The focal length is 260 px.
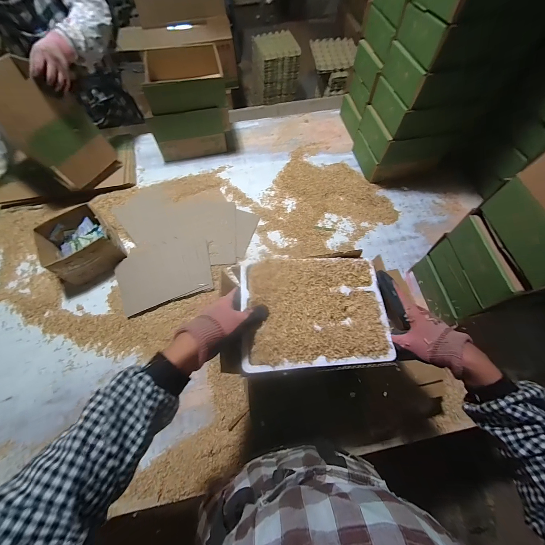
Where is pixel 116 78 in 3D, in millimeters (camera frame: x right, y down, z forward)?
(-658, -816, 1085)

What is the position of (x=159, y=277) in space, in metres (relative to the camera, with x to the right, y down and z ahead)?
(-0.339, 0.014, 0.775)

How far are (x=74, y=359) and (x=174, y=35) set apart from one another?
231.0 cm

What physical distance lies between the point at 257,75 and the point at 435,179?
1750 millimetres

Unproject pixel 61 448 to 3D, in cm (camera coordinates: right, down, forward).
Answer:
(-19.5, 16.2, 23.8)

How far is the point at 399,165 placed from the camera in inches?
42.35

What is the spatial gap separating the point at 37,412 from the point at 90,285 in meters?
0.336

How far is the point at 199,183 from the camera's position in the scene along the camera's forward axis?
945 mm

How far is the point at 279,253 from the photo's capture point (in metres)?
0.822

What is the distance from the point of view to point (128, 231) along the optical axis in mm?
855

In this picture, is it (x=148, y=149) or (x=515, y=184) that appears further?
(x=148, y=149)

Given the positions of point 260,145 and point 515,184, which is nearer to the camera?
point 515,184

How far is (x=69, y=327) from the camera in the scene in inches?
28.58

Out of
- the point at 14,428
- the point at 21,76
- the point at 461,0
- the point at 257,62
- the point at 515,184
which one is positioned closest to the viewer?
the point at 515,184

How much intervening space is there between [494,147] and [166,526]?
1361mm

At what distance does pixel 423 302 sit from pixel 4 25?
154.9 centimetres

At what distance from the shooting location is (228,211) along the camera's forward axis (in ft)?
2.934

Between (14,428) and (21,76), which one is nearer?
(14,428)

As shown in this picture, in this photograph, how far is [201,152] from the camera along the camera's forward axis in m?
1.007

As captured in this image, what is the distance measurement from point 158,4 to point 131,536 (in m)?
2.776

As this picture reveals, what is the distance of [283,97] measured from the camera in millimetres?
2156

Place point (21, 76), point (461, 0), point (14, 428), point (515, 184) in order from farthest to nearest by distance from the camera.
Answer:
point (21, 76)
point (14, 428)
point (461, 0)
point (515, 184)

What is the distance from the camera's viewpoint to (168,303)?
753 millimetres
